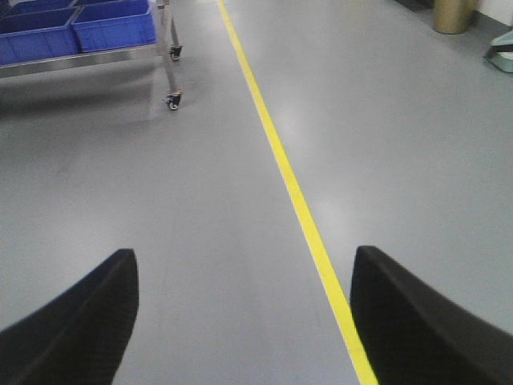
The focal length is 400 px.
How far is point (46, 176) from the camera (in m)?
1.945
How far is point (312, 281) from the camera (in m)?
1.325
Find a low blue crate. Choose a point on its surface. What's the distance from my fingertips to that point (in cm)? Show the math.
Where the fingertips would meet: pixel (248, 274), depth ≈ 12.0 cm
Low blue crate: pixel (115, 24), depth ≈ 205.8 cm
Forward = object depth - fingertip depth = 205.8 - 12.0 = 193.8 cm
Right of the fingertips ≈ -68.5 cm
Down from the fingertips ≈ -80.9 cm
Total distance = √(forward² + right² + down²) = √(193.8² + (-68.5)² + (-80.9)²) = 220.9 cm
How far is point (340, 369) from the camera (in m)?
1.095
